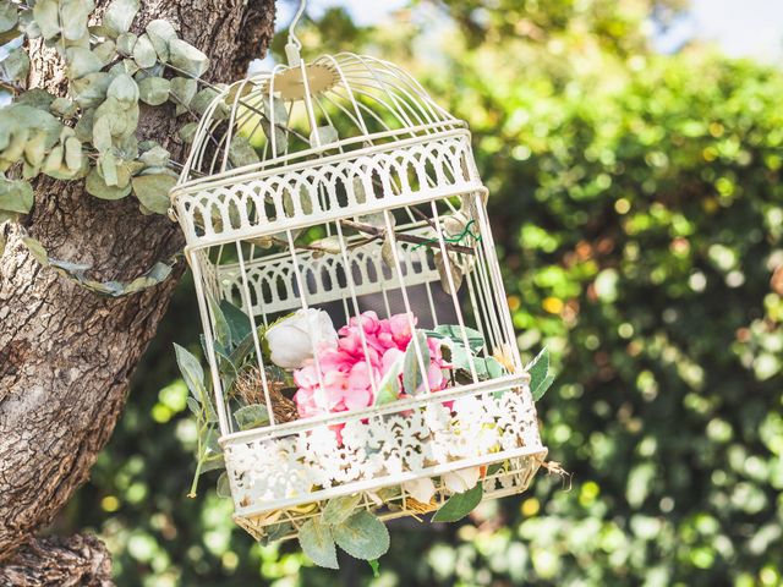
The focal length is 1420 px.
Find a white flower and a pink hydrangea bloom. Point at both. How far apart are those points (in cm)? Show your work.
White flower: at (300, 338), depth ~ 106.6 cm
Pink hydrangea bloom: at (361, 365), depth ~ 102.6 cm
Difference across the image ~ 5.0 cm
Depth difference = 106.6 - 102.6 = 4.0 cm
Straight-line distance = sqrt(difference across the image**2 + depth difference**2) = sqrt(5.0**2 + 4.0**2) = 6.4 cm
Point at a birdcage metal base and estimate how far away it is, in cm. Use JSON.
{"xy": [385, 454], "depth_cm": 100.7}
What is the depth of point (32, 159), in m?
1.012
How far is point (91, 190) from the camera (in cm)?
108.8
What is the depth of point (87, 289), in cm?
111.0
